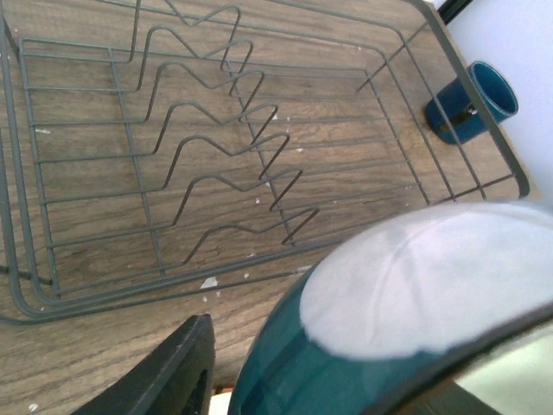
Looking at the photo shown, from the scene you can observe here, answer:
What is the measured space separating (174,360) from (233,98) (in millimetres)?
313

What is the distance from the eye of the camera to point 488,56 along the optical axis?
2.215 feet

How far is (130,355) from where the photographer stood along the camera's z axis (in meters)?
0.217

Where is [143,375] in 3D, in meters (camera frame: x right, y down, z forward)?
(-0.025, 0.030, 0.060)

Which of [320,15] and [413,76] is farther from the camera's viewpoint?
[413,76]

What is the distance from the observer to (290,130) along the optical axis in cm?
36.3

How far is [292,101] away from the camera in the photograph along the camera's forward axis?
383 mm

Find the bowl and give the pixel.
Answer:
(415,285)

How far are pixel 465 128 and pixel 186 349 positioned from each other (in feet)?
1.642

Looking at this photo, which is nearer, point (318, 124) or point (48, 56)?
point (48, 56)

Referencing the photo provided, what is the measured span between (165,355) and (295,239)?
0.809ft

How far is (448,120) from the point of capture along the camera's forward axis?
43.0 cm

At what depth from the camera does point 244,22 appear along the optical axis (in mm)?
399

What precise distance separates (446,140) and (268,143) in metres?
0.302

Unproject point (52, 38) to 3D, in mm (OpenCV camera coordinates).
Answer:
(-189, -142, 277)

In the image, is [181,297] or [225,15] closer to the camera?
[181,297]

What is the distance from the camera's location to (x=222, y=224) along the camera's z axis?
28.4 centimetres

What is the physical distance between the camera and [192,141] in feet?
0.990

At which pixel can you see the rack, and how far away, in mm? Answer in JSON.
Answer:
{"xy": [155, 147], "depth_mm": 273}
